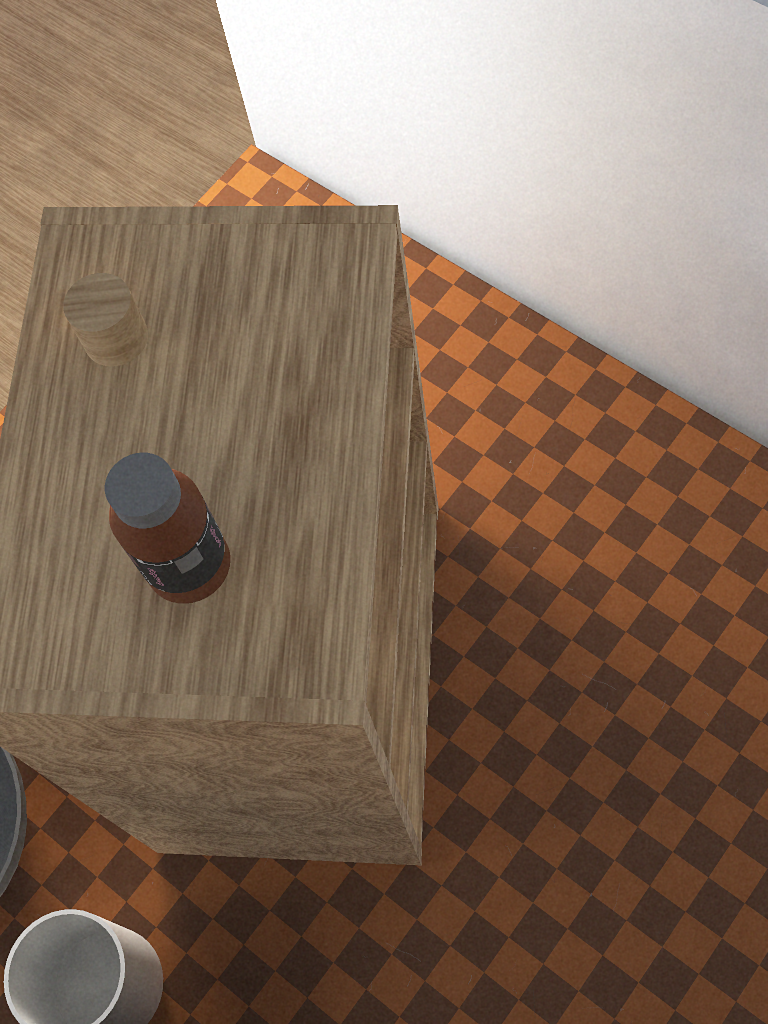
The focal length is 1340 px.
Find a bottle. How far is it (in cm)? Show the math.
Location: (166, 528)
Opposite edges: (127, 553), (204, 500)
Size in the image = √((204 - 127)² + (553 - 500)²) = 93 px
Actual size ≈ 4.1 cm
Distance = focal length × actual size / size in the image = 1340 × 4.1 / 93 = 59.1 cm
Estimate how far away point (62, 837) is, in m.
1.018
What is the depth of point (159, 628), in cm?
64.2
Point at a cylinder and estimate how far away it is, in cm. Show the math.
Location: (106, 319)
Opposite edges: (84, 277), (127, 362)
Size in the image = √((127 - 84)² + (362 - 277)²) = 95 px
Actual size ≈ 4.9 cm
Distance = focal length × actual size / size in the image = 1340 × 4.9 / 95 = 69.1 cm
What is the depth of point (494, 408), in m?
1.130
